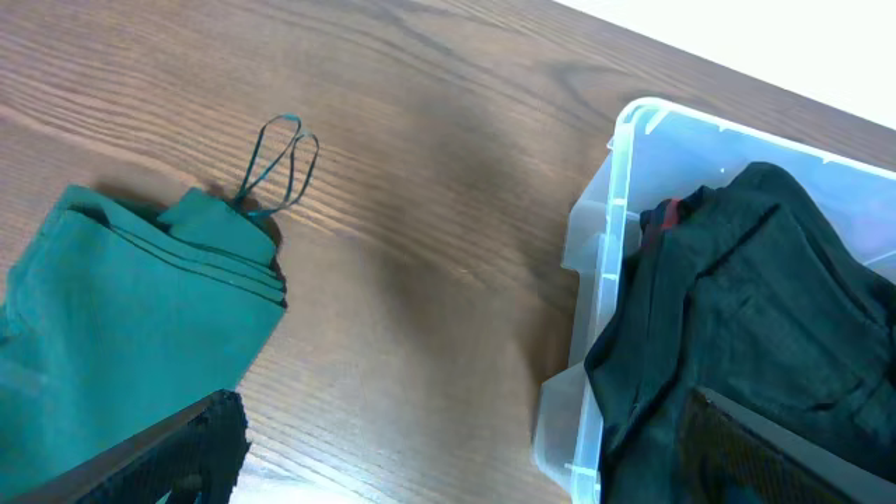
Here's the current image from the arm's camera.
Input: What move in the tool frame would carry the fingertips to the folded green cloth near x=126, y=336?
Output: Left by 23.2 centimetres, down by 12.3 centimetres, forward by 19.1 centimetres.
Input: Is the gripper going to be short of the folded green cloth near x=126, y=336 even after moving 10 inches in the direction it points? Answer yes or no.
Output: No.
